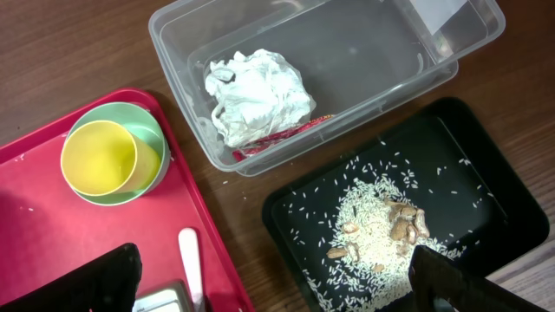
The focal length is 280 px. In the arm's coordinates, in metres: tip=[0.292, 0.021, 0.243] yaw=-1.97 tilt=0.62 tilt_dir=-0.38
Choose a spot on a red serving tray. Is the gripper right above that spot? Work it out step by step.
Red serving tray: pixel (61, 230)
Going straight down, the gripper lands at: (278, 223)
Offset right in the picture ≈ -0.272 m
Offset up in the picture ≈ -0.013 m
Picture right, in the arm's axes = (cos(yaw), sin(yaw)) = (cos(-1.97), sin(-1.97)) = (-0.389, -0.921)
Picture up, in the arm's axes = (-sin(yaw), cos(yaw)) = (0.921, -0.389)
Move = offset right · picture right + offset up · picture up = -0.272 · (-0.389, -0.921) + (-0.013) · (0.921, -0.389) = (0.094, 0.256) m
Goal = tip + move = (0.292, 0.021) + (0.094, 0.256) = (0.386, 0.277) m
Distance to move = √(0.094² + 0.256²) = 0.273 m
Lined up (within 0.02 m)? 0.273 ≥ 0.02, so no
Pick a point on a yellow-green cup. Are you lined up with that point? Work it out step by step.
Yellow-green cup: pixel (110, 163)
Going straight down, the gripper lands at: (278, 223)
Offset right in the picture ≈ -0.196 m
Offset up in the picture ≈ 0.067 m
Picture right, in the arm's axes = (cos(yaw), sin(yaw)) = (cos(-1.97), sin(-1.97)) = (-0.389, -0.921)
Picture up, in the arm's axes = (-sin(yaw), cos(yaw)) = (0.921, -0.389)
Move = offset right · picture right + offset up · picture up = -0.196 · (-0.389, -0.921) + 0.067 · (0.921, -0.389) = (0.138, 0.154) m
Goal = tip + move = (0.292, 0.021) + (0.138, 0.154) = (0.430, 0.175) m
Distance to move = √(0.138² + 0.154²) = 0.207 m
Lined up (within 0.02 m)? 0.207 ≥ 0.02, so no
